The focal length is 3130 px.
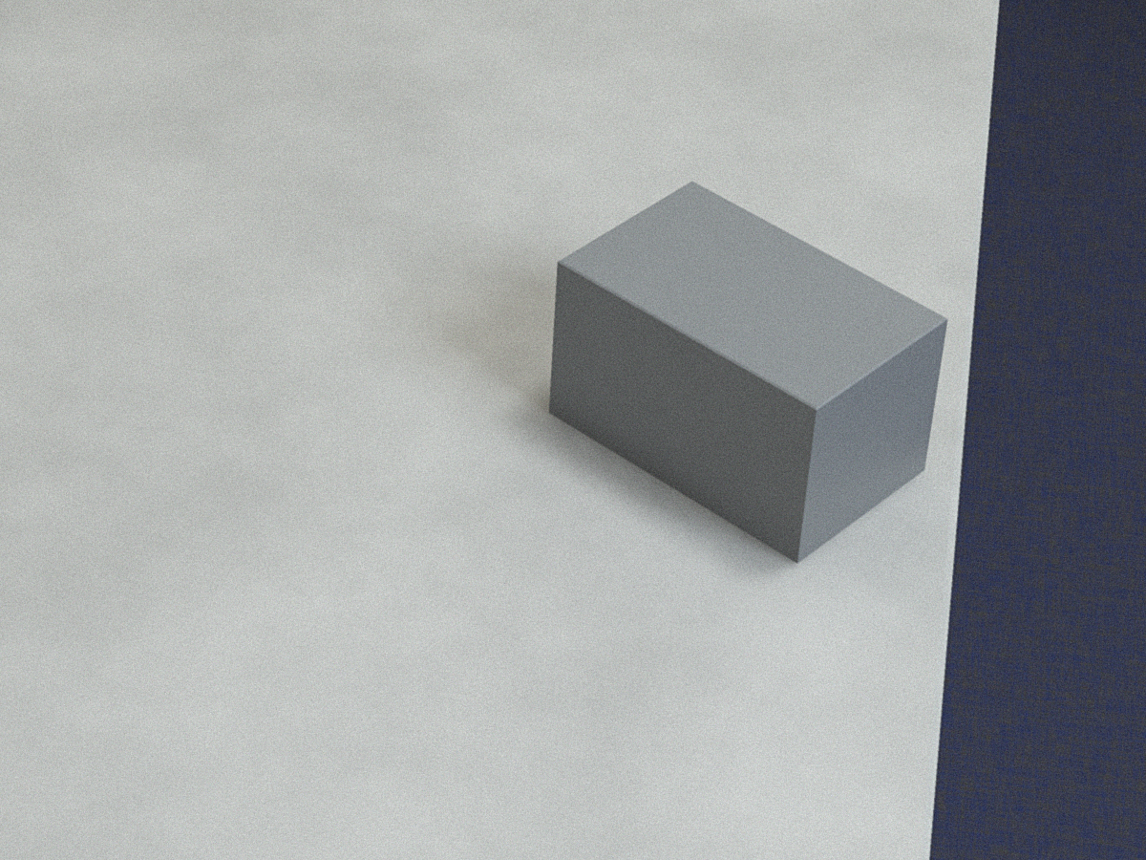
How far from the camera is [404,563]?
77.6cm

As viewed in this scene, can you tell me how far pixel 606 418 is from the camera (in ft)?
2.655

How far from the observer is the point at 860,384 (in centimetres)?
76.4

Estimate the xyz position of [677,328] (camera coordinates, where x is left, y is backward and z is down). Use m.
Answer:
(-0.026, -0.775, -0.025)

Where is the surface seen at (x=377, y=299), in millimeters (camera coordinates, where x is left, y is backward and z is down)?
(54, -861, -36)

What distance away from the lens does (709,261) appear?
2.616 feet

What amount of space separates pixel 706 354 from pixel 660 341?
0.60 inches

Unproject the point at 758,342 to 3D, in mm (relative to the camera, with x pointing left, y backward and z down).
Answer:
(-46, -772, -22)

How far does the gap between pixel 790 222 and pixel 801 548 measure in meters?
0.149

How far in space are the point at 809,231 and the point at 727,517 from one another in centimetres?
13.3

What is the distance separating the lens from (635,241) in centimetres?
80.3

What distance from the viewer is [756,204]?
907 mm

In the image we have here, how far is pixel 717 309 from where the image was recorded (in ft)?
2.564

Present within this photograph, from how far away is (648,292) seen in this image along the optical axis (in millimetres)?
785

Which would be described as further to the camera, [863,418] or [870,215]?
[870,215]

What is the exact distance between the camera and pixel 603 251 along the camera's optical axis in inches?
31.43

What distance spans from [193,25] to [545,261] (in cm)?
16.1

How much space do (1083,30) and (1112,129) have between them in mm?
145

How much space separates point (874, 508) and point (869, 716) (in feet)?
0.252

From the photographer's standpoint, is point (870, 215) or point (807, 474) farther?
point (870, 215)
